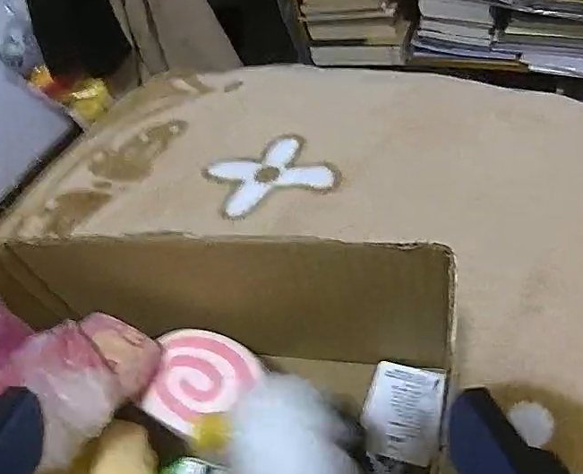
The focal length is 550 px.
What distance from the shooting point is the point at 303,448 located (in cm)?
18.0

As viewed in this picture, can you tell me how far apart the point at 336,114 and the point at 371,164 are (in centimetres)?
8.3

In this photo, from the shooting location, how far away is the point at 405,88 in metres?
0.488

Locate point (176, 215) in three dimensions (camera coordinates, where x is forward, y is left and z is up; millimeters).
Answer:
(433, 91, 17)

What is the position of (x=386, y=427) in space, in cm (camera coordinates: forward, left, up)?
(21.3, -3.9, -7.7)

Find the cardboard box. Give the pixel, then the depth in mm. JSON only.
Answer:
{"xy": [231, 275], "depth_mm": 254}

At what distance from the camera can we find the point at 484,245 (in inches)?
13.46

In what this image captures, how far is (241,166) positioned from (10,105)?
3.329 feet

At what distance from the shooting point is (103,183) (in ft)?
1.699

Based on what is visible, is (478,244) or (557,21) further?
(557,21)

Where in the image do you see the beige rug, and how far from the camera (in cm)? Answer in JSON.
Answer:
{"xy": [562, 221], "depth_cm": 33.7}

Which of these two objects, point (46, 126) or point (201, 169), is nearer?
point (201, 169)

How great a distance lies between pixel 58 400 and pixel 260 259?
0.107 metres

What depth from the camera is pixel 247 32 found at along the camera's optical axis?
3.860 feet

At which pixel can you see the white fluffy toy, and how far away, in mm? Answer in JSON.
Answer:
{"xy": [294, 445], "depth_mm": 181}

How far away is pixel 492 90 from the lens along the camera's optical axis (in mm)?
458

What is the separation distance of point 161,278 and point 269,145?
0.226m

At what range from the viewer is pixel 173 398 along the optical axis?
0.254 meters

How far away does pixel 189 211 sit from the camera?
0.431m

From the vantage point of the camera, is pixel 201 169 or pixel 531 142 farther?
pixel 201 169
